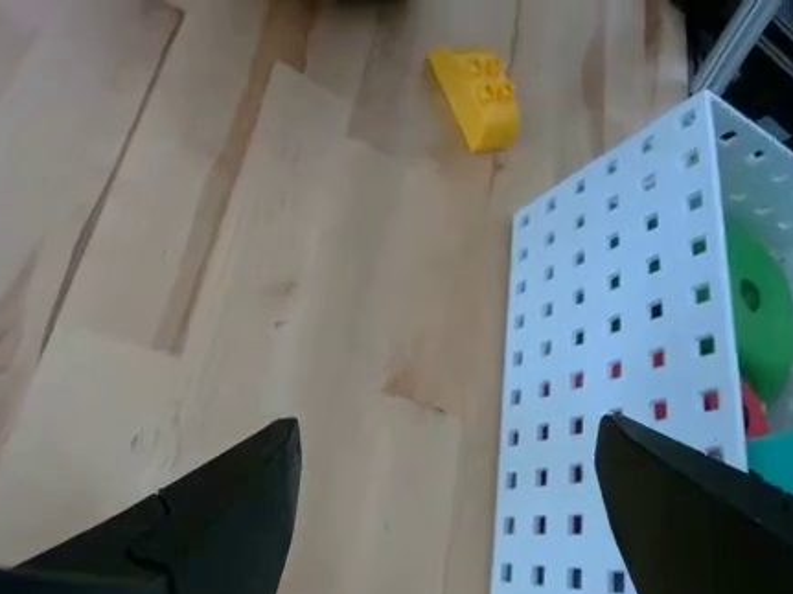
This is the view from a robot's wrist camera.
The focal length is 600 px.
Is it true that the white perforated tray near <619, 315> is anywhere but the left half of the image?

Yes

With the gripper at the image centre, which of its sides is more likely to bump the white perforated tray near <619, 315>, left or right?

Right

